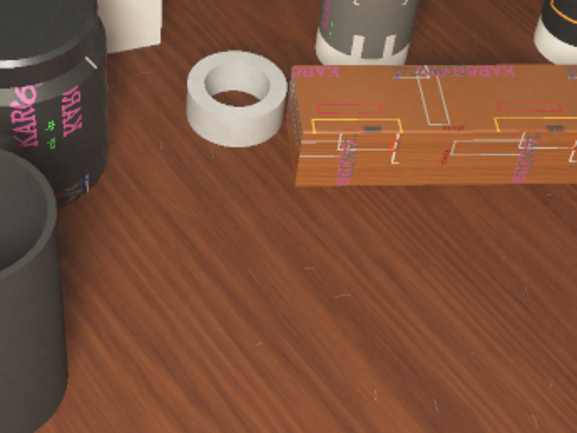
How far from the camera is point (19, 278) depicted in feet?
1.372

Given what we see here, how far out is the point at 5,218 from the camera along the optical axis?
1.557ft

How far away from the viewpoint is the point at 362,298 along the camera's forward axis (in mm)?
551

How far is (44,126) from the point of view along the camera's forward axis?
519 mm

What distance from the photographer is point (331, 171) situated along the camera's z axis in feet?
1.920

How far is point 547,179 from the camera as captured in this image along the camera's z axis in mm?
605

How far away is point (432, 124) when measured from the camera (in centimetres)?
57.5
